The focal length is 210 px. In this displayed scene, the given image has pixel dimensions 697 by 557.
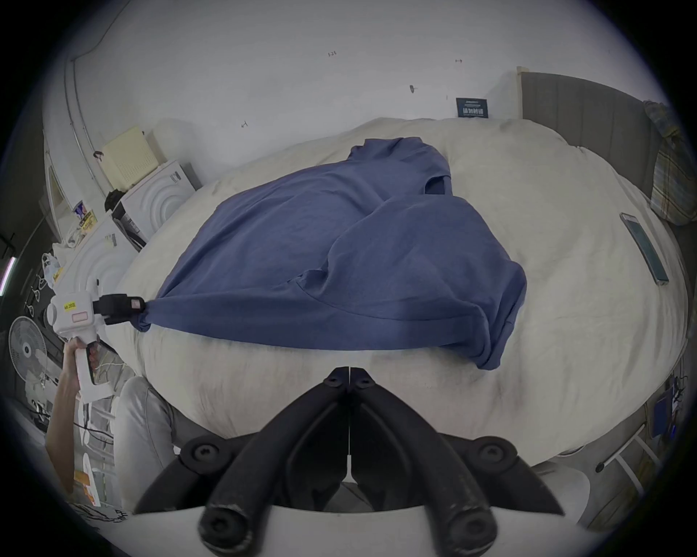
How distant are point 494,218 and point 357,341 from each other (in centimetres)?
23.3

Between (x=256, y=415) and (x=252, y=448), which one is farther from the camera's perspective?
(x=256, y=415)

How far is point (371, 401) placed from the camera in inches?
2.89

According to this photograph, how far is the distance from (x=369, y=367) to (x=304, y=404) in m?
0.099

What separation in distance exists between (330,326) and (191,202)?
1172 millimetres

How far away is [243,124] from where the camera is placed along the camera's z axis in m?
0.937

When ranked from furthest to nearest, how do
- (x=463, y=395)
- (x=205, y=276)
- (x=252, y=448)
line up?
(x=205, y=276) → (x=463, y=395) → (x=252, y=448)

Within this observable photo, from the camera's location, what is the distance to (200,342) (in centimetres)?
22.6

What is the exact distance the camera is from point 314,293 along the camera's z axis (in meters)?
0.194

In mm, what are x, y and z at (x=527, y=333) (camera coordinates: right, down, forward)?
(154, 47, 129)

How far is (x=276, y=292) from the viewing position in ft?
0.669

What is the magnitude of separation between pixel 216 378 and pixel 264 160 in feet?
3.411

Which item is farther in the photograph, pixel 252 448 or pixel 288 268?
pixel 288 268

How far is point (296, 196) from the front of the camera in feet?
1.260

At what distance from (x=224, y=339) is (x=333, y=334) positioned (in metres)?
0.147

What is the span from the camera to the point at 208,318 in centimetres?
21.8

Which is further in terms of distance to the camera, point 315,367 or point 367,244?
point 367,244

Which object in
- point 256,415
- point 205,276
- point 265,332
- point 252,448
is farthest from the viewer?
point 205,276

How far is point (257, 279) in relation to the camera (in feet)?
0.859

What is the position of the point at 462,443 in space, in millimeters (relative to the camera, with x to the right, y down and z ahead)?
(40, 58, 50)

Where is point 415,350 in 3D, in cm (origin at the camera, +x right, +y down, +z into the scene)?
(5.6, 5.9, 15.9)

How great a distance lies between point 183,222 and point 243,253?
0.615 m

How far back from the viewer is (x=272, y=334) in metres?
0.196
